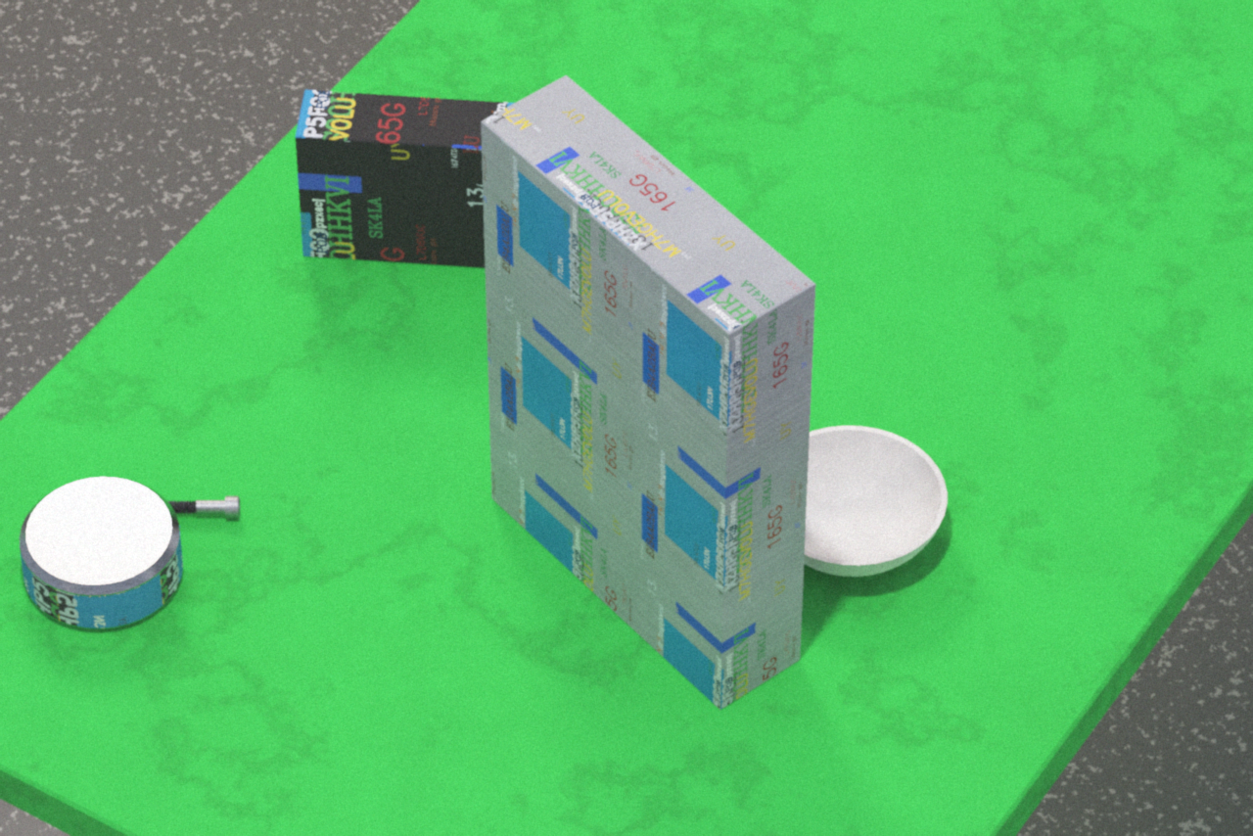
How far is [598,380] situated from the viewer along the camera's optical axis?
7.902ft

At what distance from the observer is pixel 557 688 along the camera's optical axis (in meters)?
2.486

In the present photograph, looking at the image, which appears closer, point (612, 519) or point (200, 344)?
point (612, 519)

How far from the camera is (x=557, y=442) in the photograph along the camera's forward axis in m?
2.481

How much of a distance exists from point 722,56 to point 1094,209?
250mm

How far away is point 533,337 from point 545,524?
0.136 meters

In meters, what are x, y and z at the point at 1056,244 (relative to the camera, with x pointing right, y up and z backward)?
(0.246, 0.100, -2.717)

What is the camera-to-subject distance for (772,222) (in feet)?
8.955

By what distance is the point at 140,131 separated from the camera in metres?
3.890

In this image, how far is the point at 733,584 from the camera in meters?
2.411

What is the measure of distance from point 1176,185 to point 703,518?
1.624 ft

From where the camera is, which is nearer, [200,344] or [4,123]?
[200,344]

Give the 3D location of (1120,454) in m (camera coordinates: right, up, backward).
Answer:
(0.271, -0.020, -2.603)

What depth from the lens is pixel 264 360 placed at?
8.701 feet

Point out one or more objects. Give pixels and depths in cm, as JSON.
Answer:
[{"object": "box", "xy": [647, 388], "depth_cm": 236.9}]

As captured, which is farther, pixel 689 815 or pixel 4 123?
pixel 4 123

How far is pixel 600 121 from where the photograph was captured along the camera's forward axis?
7.797 feet

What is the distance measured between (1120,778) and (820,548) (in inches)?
36.39
